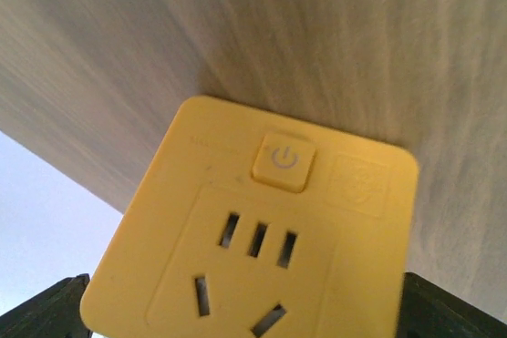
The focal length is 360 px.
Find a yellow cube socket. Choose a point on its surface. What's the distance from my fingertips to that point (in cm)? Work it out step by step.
Where the fingertips would meet: pixel (240, 296), depth ~ 9.5 cm
Yellow cube socket: pixel (252, 266), depth ~ 7.2 cm
Forward = object depth - fingertip depth = 7.2 - 9.5 = -2.3 cm
Right of the fingertips ~ 0.2 cm
Down from the fingertips ~ -1.4 cm
Total distance = sqrt(forward**2 + right**2 + down**2) = sqrt((-2.3)**2 + 0.2**2 + (-1.4)**2) = 2.7 cm
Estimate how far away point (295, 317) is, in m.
0.068
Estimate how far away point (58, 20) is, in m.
0.088
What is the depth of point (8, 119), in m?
0.169
